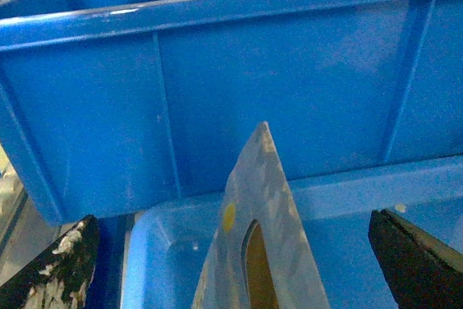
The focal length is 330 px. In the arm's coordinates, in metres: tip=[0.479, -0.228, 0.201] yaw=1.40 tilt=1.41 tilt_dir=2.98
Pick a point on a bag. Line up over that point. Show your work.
Bag: at (266, 226)
Spot straight below the gripper: (237, 304)
Gap right in the picture ≈ 0.011 m
Gap up in the picture ≈ 0.010 m
Picture right, in the arm's axes = (cos(yaw), sin(yaw)) = (cos(1.40), sin(1.40)) = (0.170, 0.985)
Picture up, in the arm's axes = (-sin(yaw), cos(yaw)) = (-0.985, 0.170)
Move = gap right · picture right + gap up · picture up = 0.011 · (0.170, 0.985) + 0.010 · (-0.985, 0.170) = (-0.008, 0.013) m
Goal = tip + move = (0.479, -0.228) + (-0.008, 0.013) = (0.471, -0.215) m
Distance to move = √((-0.008)² + 0.013²) = 0.015 m
Already lined up (within 0.02 m)? 0.015 < 0.02, so yes
